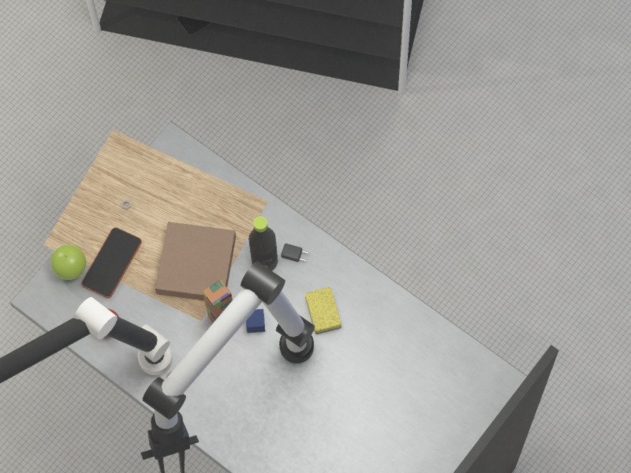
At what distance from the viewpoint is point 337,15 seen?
486.6 centimetres

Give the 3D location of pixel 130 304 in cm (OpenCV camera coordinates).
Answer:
(-41.6, 15.4, 396.8)

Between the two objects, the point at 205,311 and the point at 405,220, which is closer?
the point at 205,311

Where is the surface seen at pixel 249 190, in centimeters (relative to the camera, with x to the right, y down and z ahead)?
(-15.2, -10.6, 406.7)

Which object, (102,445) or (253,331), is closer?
(253,331)

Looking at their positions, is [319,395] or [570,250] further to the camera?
[570,250]

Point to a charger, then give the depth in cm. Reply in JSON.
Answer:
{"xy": [293, 252], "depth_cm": 398.9}

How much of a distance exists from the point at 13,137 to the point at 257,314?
1.350 m

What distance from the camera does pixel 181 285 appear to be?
394.1cm

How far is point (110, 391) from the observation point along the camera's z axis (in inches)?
184.26

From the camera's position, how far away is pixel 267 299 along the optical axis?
3.312 meters

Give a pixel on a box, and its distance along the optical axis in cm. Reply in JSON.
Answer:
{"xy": [217, 299], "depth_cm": 379.0}

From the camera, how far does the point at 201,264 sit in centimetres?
395.9

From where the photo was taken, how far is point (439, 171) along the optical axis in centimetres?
490.1

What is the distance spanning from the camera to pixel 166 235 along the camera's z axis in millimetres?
3987

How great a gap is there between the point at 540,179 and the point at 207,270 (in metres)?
1.295

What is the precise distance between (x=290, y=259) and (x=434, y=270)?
2.903ft

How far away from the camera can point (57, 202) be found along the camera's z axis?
4883 mm

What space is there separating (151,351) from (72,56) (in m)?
1.522
